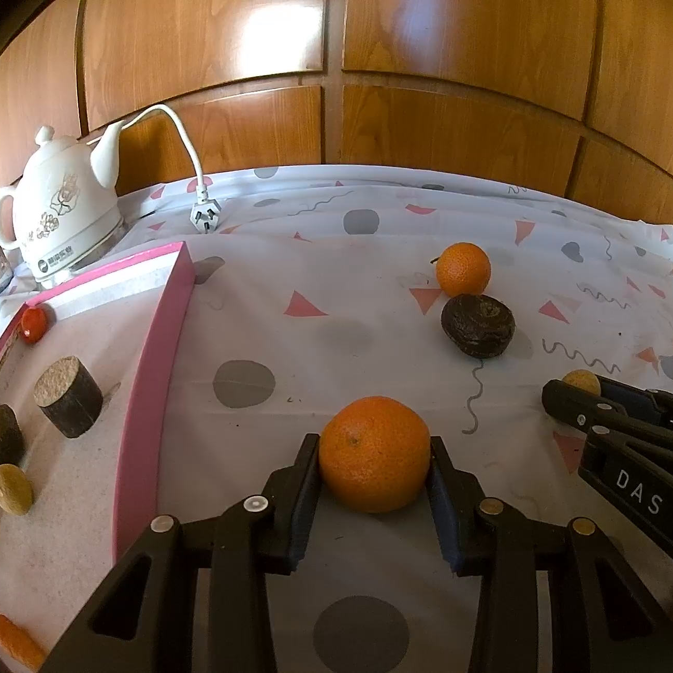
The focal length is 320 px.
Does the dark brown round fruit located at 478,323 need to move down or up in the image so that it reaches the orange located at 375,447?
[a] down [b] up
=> [a] down
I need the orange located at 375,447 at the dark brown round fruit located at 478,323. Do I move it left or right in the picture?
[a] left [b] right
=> [b] right
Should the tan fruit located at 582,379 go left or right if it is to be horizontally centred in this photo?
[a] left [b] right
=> [a] left
